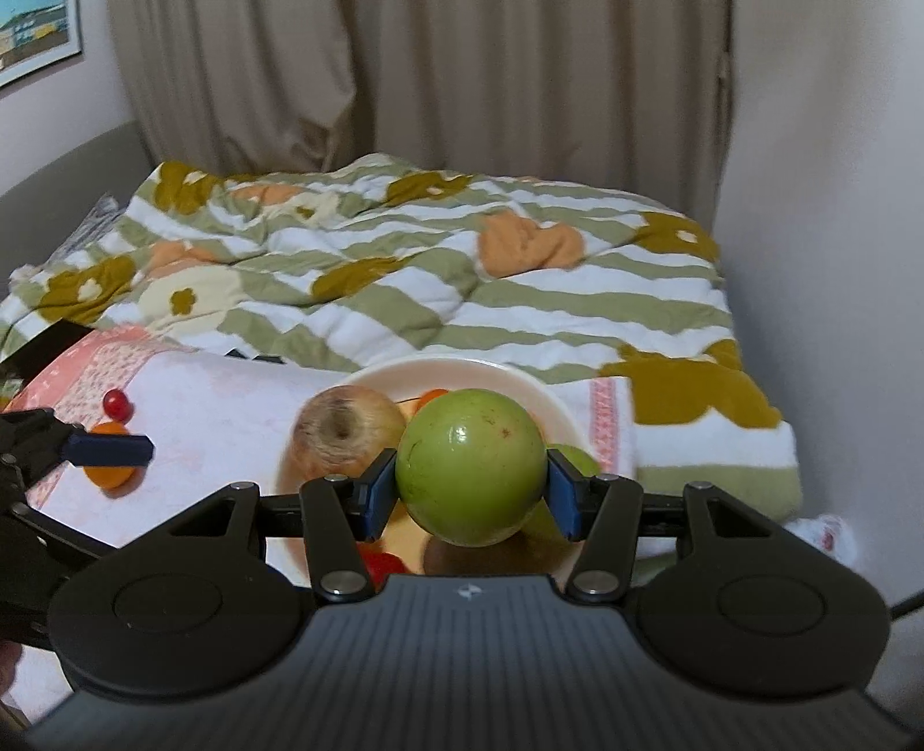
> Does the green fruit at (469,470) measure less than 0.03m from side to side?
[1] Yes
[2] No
2
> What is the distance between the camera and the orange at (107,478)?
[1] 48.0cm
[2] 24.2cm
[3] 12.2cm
2
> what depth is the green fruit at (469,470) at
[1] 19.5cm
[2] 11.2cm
2
